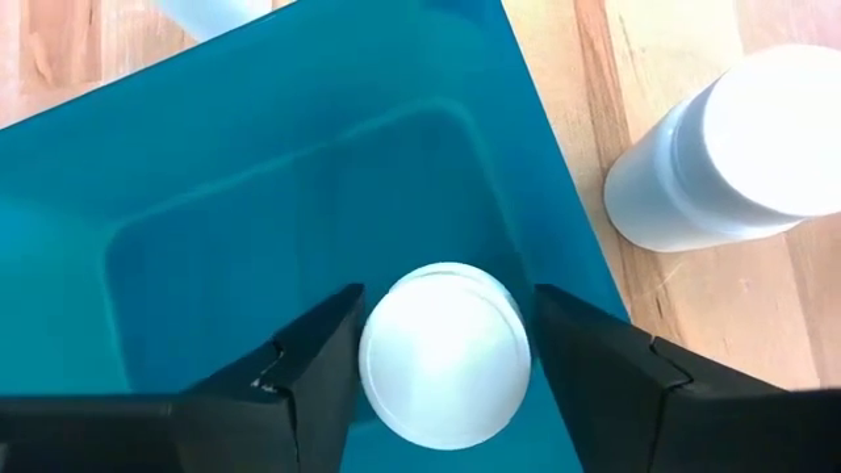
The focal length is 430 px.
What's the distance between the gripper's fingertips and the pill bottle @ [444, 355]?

About 0.02 m.

